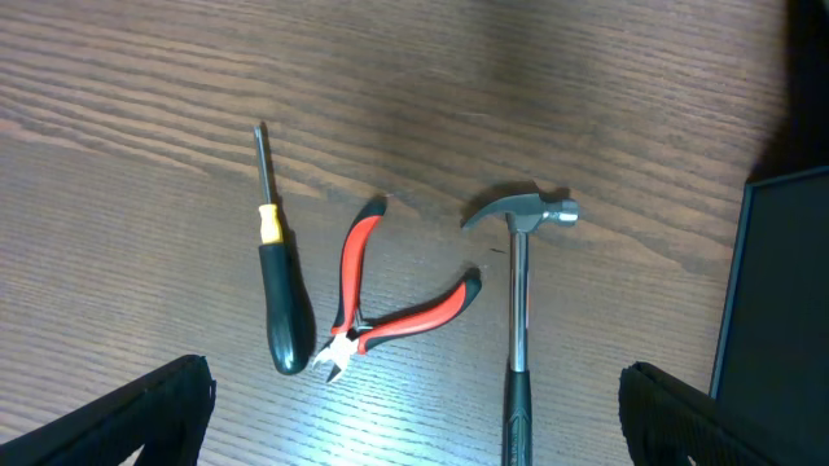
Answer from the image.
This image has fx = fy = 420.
Scanning the image like a line of English text, which would you come to first, the hammer at pixel [527, 211] or the screwdriver at pixel [289, 316]? the screwdriver
Horizontally in the camera view, the space between the hammer at pixel [527, 211] and the screwdriver at pixel [289, 316] lies on which side of the screwdriver at pixel [289, 316], left or right? right
Which of the hammer at pixel [527, 211] or the screwdriver at pixel [289, 316] sits with a smaller gap to the image's lower border? the screwdriver
